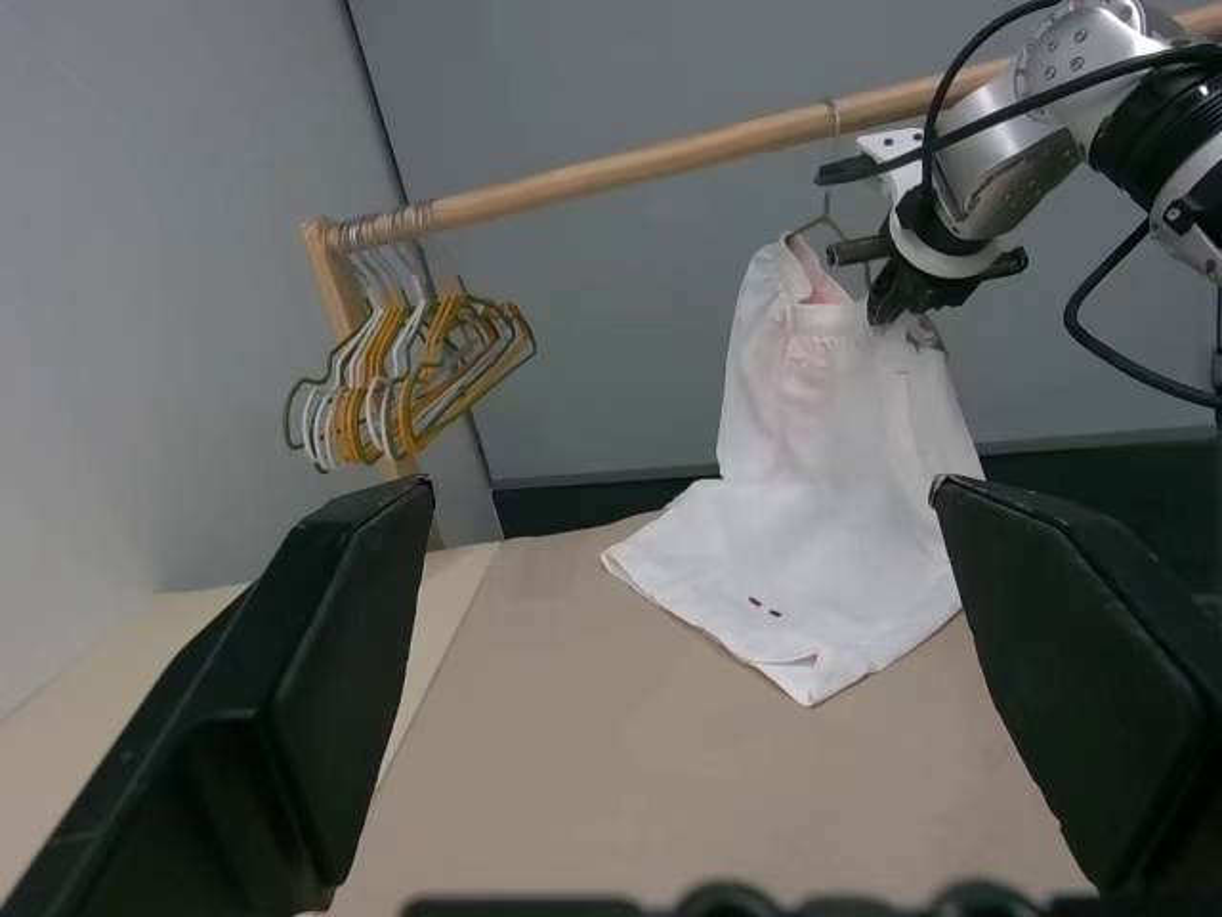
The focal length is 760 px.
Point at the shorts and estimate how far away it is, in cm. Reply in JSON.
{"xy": [820, 499], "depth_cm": 61.6}
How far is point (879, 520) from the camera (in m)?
0.574
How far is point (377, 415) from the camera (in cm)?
60.8
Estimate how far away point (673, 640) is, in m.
0.514
